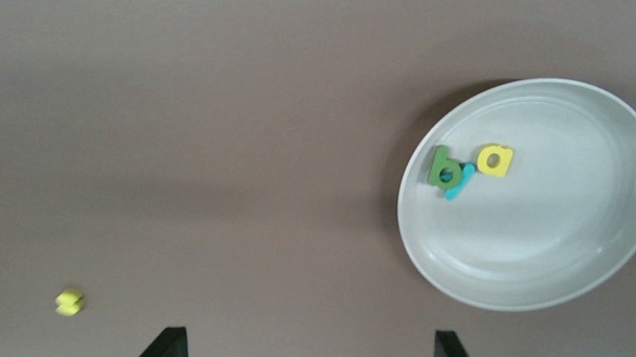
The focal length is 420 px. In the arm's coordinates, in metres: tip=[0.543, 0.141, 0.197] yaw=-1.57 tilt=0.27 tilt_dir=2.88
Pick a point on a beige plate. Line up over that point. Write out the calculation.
Beige plate: pixel (601, 251)
Going straight down, the gripper lands at: (343, 170)
Gap right in the picture ≈ 0.217 m
Gap up in the picture ≈ -0.064 m
Picture right, in the arm's axes = (cos(yaw), sin(yaw)) = (cos(-1.57), sin(-1.57)) = (0.001, -1.000)
Picture up, in the arm's axes = (-sin(yaw), cos(yaw)) = (1.000, 0.001)
Move = gap right × picture right + gap up × picture up = 0.217 × (0.001, -1.000) + (-0.064) × (1.000, 0.001) = (-0.064, -0.217) m
Goal = tip + move = (0.543, 0.141) + (-0.064, -0.217) = (0.479, -0.076) m
Distance to move = √((-0.064)² + (-0.217)²) = 0.226 m
Lined up already (within 0.02 m)? 0.226 ≥ 0.02, so no
